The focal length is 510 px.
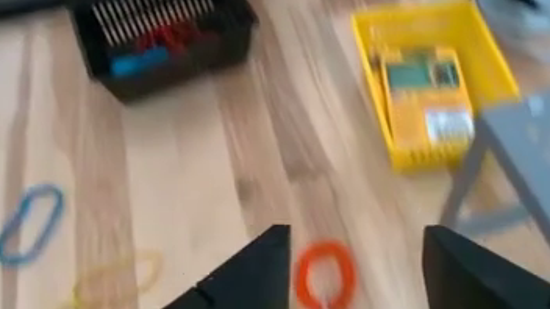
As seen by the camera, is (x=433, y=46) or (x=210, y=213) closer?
(x=210, y=213)

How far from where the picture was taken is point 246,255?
0.287 ft

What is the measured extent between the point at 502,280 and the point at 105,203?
0.40m

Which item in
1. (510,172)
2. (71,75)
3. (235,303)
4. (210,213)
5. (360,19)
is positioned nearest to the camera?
(235,303)

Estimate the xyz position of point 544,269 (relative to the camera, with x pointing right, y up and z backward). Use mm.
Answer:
(200, -85, -361)

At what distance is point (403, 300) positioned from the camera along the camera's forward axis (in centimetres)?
36.0

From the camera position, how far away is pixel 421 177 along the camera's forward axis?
1.363 feet

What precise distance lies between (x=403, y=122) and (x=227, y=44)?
0.17m

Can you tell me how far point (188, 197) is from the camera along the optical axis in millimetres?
428

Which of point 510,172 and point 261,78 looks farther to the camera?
point 261,78

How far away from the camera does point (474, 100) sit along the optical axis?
0.44 metres

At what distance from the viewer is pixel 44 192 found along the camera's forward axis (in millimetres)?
445

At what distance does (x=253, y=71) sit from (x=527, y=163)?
1.019ft

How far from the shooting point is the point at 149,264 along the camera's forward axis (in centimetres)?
39.8

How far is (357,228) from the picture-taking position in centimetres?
39.6

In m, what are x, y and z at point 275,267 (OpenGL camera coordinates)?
(0.000, -0.019, -0.083)

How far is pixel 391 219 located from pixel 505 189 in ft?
0.32
